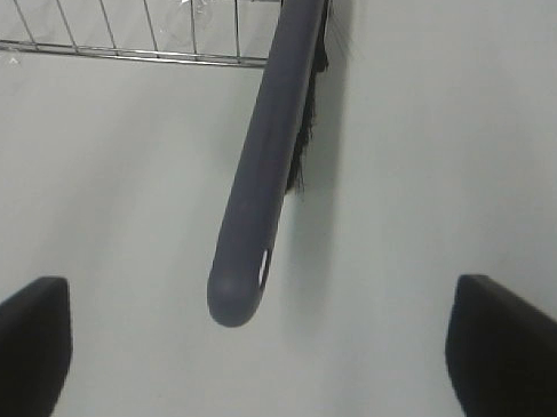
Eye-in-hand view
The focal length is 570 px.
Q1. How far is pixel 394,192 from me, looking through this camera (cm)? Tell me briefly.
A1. The depth at pixel 394,192 is 44.9 cm.

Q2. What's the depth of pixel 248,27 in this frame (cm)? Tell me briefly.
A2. The z-distance from the camera to pixel 248,27 is 52.2 cm.

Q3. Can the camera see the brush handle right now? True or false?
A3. true

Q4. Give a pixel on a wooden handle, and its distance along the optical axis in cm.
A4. No wooden handle in view, so I can't say.

